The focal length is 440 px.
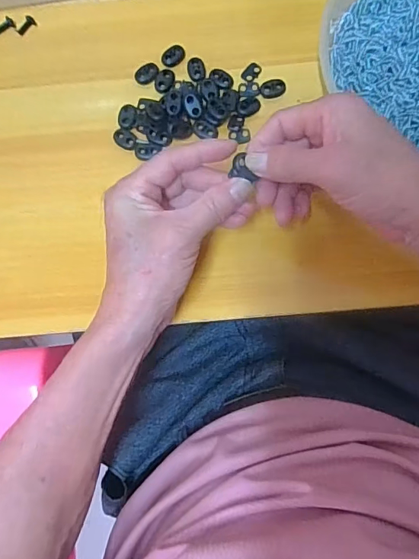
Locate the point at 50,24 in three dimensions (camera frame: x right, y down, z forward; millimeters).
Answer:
(-144, -231, 397)

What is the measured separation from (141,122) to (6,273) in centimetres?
16.8

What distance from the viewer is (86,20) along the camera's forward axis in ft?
1.300

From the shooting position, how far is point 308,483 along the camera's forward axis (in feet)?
0.898

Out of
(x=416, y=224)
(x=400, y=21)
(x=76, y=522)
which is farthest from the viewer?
(x=400, y=21)

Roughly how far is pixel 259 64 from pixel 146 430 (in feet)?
1.078

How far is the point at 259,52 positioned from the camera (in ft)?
1.258

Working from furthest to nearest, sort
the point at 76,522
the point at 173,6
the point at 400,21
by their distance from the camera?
the point at 173,6, the point at 400,21, the point at 76,522

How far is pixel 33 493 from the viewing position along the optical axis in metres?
0.278

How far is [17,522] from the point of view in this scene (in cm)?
27.4

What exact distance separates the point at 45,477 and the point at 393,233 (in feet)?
0.905

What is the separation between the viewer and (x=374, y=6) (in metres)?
0.370

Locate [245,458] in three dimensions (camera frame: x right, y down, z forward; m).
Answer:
(0.025, 0.123, 0.300)

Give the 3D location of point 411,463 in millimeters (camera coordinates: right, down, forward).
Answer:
(137, 125, 296)

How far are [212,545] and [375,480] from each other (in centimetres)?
11.2

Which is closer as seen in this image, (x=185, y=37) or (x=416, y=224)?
(x=416, y=224)

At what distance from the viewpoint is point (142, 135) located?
37.3cm

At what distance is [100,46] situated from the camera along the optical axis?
0.389 meters

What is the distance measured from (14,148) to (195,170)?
0.168 metres

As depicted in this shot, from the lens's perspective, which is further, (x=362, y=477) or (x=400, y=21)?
(x=400, y=21)

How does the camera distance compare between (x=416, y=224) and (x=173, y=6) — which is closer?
(x=416, y=224)

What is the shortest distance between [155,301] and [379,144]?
6.54 inches

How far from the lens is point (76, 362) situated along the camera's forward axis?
0.283 meters
